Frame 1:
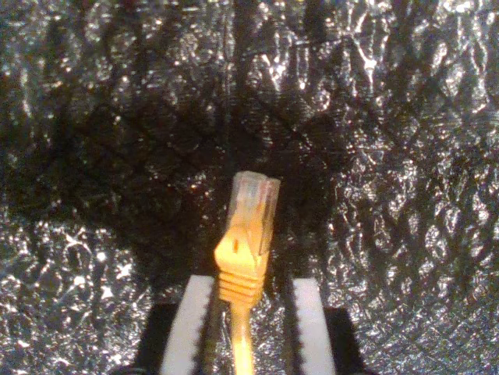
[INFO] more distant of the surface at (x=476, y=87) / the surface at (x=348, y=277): the surface at (x=348, y=277)
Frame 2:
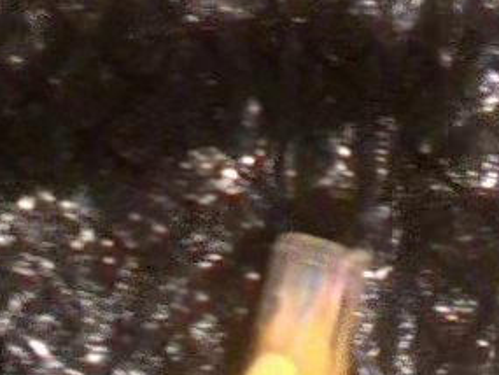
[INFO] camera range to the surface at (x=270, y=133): 0.132 meters
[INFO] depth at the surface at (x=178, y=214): 0.134 meters
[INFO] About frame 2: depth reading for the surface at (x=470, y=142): 0.137 meters
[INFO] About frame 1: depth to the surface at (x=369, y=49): 0.122 meters
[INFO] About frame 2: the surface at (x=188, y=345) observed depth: 0.143 meters
